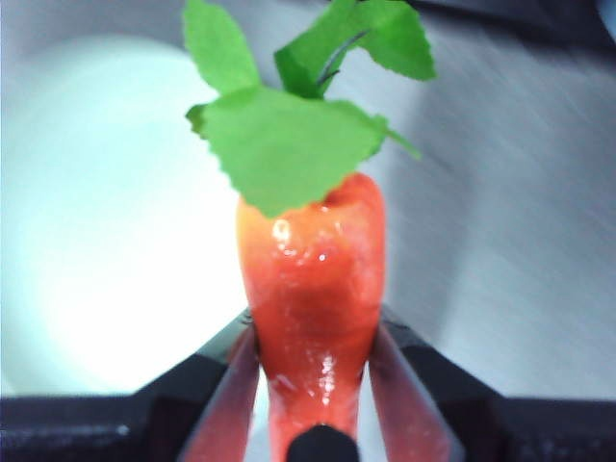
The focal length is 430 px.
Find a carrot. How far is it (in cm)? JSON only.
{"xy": [313, 260], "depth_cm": 9.4}
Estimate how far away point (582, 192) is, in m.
0.201
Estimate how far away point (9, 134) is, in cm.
26.3
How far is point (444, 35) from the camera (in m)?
0.216
